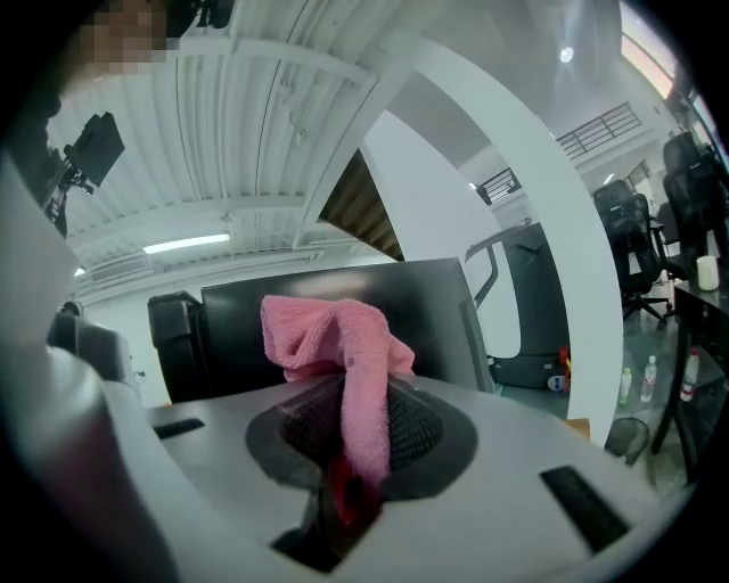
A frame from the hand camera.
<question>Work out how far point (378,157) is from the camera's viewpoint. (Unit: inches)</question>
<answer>Somewhere near 55.1 in.</answer>
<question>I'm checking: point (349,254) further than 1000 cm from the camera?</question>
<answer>no</answer>
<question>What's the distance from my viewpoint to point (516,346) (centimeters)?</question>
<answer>89.0 cm, roughly.</answer>
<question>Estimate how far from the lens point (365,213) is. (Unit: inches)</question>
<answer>Depth: 103.1 in.</answer>
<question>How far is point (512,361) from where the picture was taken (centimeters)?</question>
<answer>It's 90.0 cm away.</answer>
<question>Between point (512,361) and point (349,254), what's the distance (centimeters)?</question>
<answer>Somewhere around 400.2 cm.</answer>
